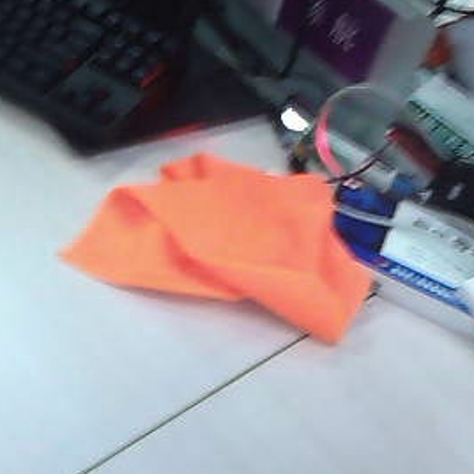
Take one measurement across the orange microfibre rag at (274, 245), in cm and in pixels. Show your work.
Actual size ≈ 21.1 cm
Edge pixels: (105, 200), (368, 271)
Size in the image = √((368 - 105)² + (271 - 200)²) = 272 px
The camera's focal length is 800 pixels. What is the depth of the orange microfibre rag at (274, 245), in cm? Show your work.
Depth = focal length · actual size / size in the image = 800 · 21.1 / 272 = 62.1 cm
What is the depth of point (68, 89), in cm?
68.1
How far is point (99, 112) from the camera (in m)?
0.670
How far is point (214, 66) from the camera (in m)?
0.802
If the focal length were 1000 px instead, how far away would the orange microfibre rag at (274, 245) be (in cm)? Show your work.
Depth = focal length · actual size / size in the image = 1000 · 21.1 / 272 = 77.6 cm
